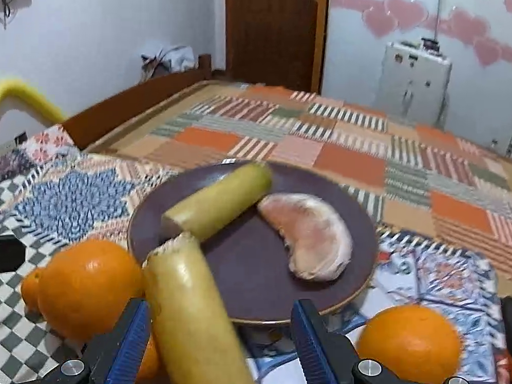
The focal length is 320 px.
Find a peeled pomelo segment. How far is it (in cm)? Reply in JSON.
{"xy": [314, 233], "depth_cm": 22.3}
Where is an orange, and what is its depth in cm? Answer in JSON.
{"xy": [411, 339], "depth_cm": 12.9}
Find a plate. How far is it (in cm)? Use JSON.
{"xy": [246, 256], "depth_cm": 23.6}
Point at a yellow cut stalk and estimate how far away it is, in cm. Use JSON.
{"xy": [200, 349], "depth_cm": 13.4}
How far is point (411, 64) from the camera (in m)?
1.227
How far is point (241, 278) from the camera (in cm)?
21.7
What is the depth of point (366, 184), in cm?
67.3
